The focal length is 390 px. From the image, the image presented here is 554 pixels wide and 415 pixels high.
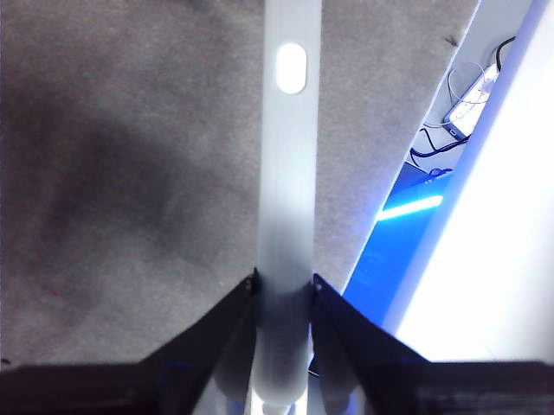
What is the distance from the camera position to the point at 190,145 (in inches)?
8.94

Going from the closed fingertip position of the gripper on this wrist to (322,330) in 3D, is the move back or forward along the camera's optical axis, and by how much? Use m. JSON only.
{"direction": "back", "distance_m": 0.030}

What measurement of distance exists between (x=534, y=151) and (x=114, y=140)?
255mm

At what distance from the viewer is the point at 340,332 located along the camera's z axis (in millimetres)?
90

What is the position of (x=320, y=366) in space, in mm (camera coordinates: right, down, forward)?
(10, 43, 108)

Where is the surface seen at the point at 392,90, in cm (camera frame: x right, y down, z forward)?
(6.8, -7.3, 24.5)

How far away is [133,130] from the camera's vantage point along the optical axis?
22.3cm

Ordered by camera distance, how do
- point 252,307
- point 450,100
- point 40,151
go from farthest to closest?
1. point 450,100
2. point 40,151
3. point 252,307

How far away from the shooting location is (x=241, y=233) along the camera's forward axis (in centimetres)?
22.9

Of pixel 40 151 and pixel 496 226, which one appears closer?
pixel 40 151

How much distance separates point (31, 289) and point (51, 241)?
0.027 meters

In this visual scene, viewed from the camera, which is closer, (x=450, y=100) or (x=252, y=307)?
(x=252, y=307)

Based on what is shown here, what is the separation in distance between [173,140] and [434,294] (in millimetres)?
180

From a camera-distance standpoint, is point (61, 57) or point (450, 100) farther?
point (450, 100)

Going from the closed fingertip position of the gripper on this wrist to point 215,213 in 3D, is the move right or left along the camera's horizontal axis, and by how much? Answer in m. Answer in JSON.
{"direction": "left", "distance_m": 0.040}

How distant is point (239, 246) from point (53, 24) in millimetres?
162

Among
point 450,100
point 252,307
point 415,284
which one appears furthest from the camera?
point 450,100

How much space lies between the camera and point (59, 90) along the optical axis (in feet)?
0.718

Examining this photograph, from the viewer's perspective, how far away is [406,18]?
0.248m

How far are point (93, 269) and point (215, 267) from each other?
0.216ft

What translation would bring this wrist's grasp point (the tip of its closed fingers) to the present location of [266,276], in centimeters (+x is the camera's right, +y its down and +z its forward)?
(-0.5, -0.7, -1.6)

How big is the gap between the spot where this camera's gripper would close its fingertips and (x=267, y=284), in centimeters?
1.7

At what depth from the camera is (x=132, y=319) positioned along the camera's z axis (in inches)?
8.62

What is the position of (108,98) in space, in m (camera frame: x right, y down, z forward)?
(-0.098, -0.062, 0.222)

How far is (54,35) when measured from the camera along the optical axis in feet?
0.720

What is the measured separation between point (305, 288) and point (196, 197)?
0.126 meters

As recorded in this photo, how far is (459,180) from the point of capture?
24.8 centimetres
